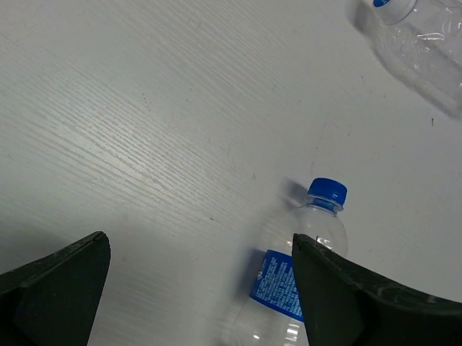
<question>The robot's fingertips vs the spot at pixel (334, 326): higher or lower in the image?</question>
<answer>higher</answer>
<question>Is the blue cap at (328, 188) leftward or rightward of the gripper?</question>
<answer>right</answer>
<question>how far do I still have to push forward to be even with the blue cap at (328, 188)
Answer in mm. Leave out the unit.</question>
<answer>94</answer>
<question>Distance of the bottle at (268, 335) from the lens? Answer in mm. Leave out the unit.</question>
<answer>243</answer>
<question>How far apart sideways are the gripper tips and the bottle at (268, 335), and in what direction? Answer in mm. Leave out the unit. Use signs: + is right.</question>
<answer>48</answer>
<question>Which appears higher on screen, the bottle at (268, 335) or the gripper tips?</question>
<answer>the gripper tips</answer>
